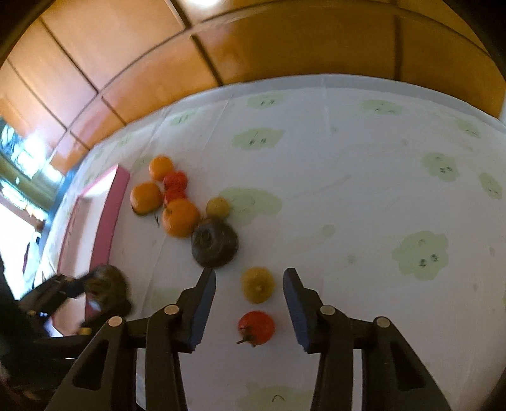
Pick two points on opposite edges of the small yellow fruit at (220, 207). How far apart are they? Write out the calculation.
True size: about 2.3 cm
Endpoints: (206, 206), (230, 209)
Size in the image = sqrt((230 - 206)^2 + (209 - 206)^2) = 24 px
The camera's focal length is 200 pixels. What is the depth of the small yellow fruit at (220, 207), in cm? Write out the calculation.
Depth = focal length * true size / size in the image = 200 * 2.3 / 24 = 19.2 cm
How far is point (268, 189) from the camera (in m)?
0.193
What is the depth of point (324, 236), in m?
0.154
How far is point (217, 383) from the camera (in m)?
0.121
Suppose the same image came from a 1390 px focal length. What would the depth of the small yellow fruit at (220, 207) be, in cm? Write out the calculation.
Depth = focal length * true size / size in the image = 1390 * 2.3 / 24 = 133.2 cm
